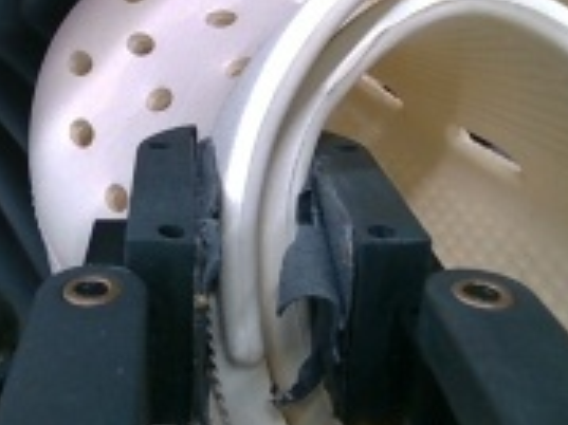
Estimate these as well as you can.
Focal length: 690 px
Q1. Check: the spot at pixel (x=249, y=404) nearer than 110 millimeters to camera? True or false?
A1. True

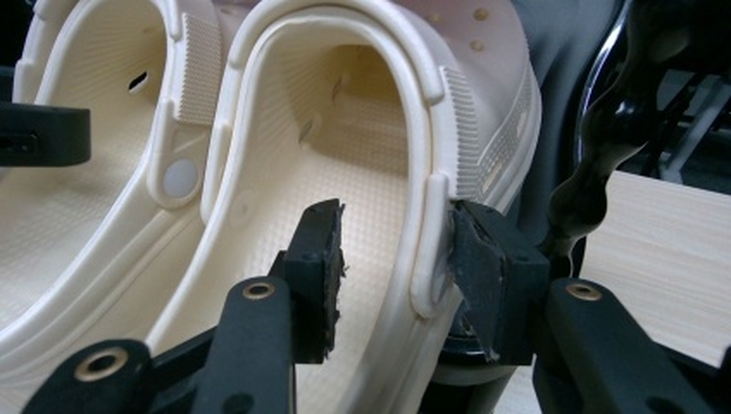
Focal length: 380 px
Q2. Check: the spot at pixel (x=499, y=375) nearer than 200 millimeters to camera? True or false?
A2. True

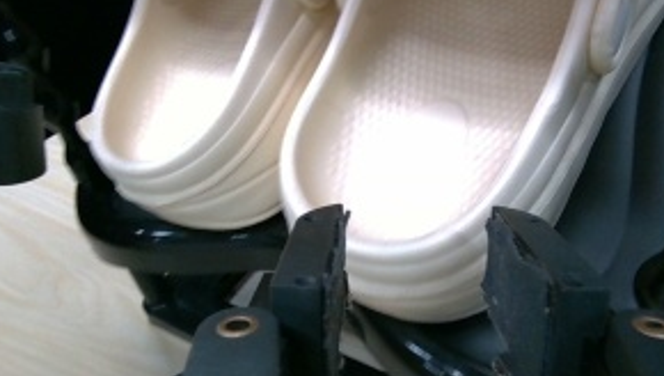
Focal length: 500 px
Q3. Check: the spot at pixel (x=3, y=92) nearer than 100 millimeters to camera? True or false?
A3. False

